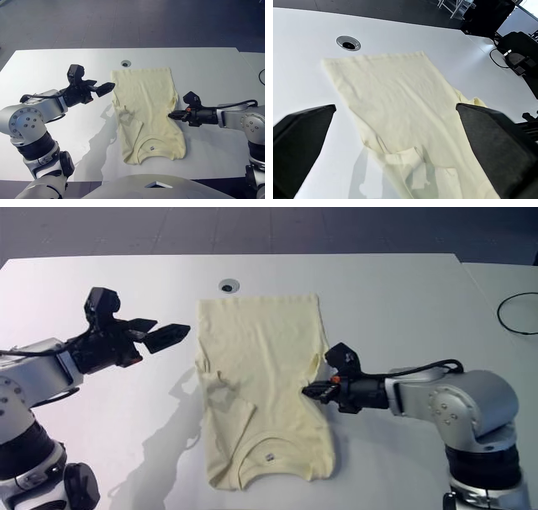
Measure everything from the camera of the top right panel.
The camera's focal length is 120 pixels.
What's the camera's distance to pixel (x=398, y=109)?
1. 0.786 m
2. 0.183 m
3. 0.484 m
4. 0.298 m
4
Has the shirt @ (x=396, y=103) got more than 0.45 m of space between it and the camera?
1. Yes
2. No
2
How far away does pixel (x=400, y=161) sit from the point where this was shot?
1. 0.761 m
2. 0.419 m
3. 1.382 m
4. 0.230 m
4
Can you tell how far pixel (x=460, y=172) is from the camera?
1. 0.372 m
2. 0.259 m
2
